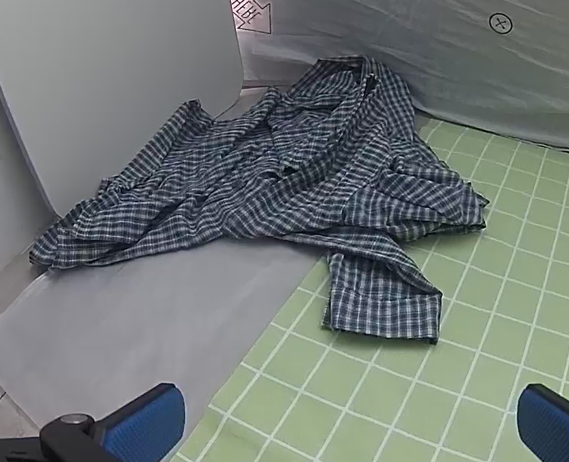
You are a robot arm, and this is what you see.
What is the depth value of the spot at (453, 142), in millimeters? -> 630
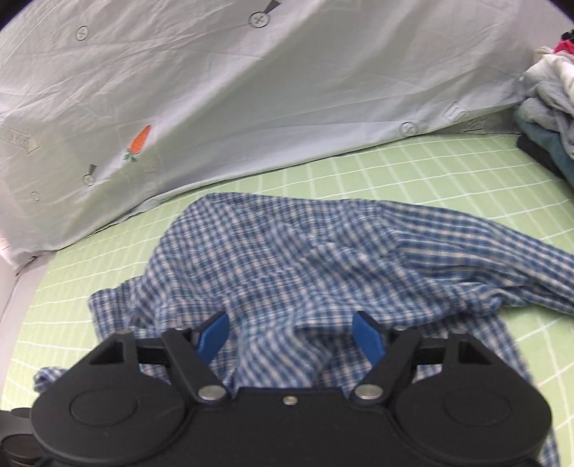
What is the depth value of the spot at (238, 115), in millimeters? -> 374
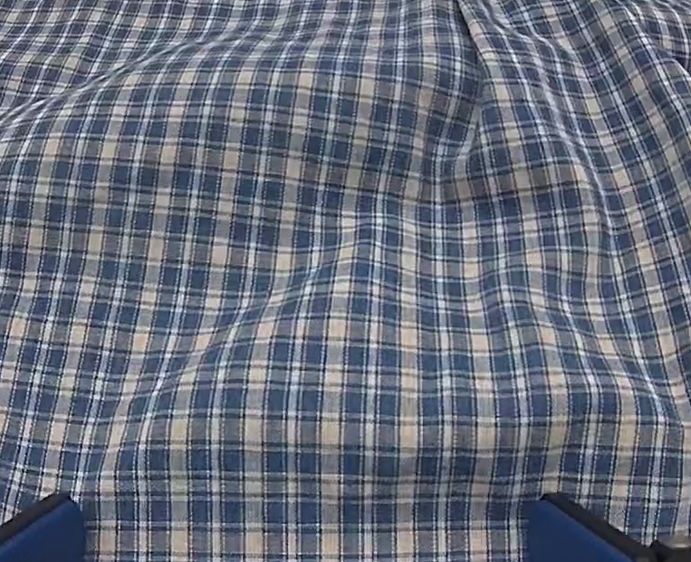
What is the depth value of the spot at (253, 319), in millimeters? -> 166
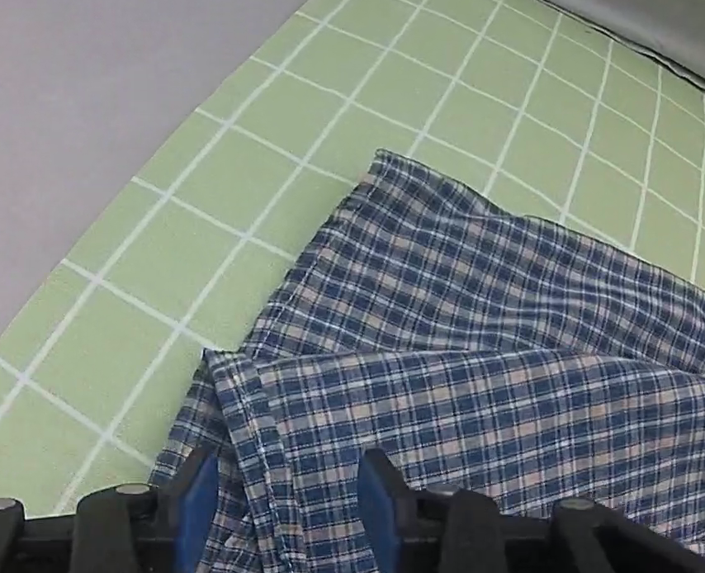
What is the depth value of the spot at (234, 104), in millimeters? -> 272
